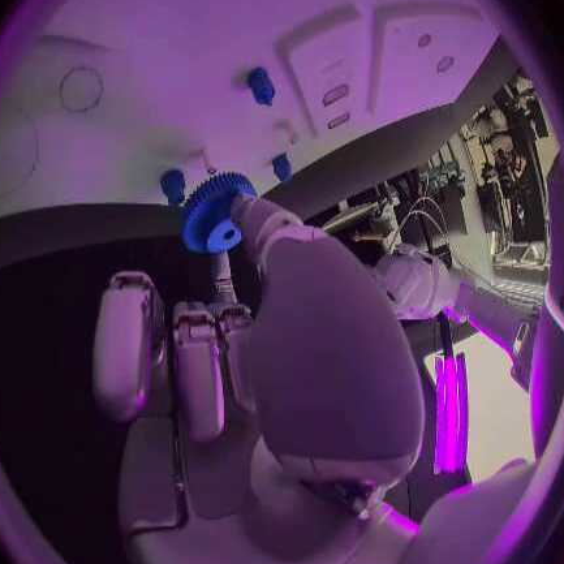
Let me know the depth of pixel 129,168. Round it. 9 centimetres
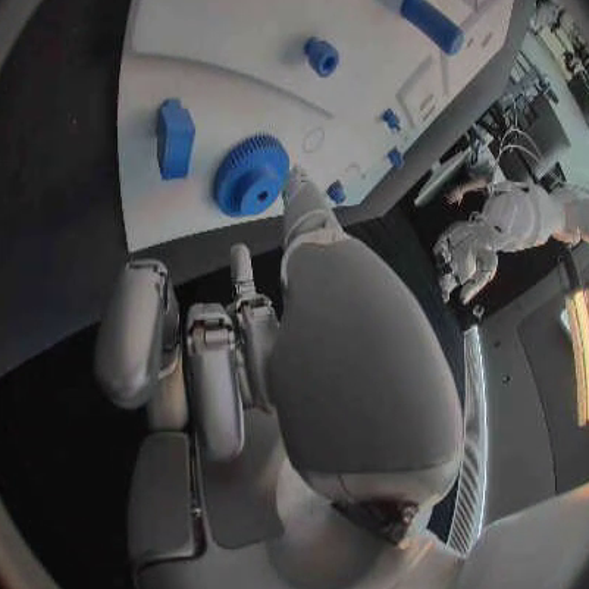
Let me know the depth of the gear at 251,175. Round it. 12 centimetres
